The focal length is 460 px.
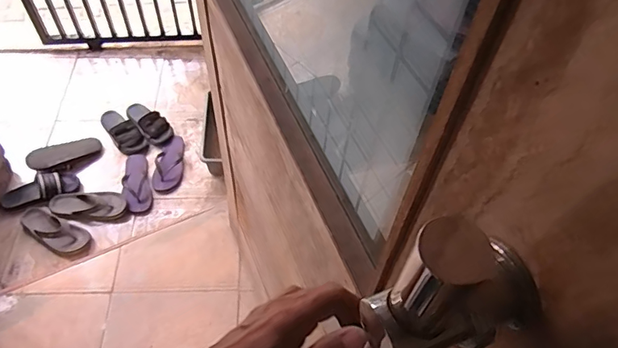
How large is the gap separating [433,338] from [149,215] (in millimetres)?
1699

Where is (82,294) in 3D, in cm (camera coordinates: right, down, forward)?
(-72.7, 38.8, 146.9)

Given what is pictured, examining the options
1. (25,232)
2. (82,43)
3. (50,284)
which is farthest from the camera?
(82,43)

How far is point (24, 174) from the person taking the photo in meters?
1.968

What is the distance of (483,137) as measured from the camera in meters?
0.196

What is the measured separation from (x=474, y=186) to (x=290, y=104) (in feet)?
1.136

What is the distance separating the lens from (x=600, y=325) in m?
0.163

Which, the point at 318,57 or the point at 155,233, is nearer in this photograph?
the point at 155,233

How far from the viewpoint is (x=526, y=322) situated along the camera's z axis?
0.644ft

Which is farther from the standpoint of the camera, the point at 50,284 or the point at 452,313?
the point at 50,284

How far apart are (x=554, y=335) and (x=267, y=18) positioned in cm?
241.9

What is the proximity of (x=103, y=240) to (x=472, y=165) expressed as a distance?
167.7 centimetres

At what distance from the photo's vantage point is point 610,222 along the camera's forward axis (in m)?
0.147

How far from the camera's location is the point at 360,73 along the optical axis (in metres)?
2.158

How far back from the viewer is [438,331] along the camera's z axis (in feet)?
0.603

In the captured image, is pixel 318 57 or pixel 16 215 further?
pixel 318 57

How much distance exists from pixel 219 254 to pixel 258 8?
1.494 meters

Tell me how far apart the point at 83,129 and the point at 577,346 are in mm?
2195

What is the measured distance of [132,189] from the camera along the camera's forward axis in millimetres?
1748

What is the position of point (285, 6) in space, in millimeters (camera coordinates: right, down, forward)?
(-126, -895, 2448)

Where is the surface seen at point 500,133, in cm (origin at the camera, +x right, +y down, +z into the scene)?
(7.8, -1.6, 18.5)

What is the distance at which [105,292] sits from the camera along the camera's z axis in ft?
4.856

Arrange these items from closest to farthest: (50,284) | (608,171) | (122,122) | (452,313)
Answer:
(608,171), (452,313), (50,284), (122,122)
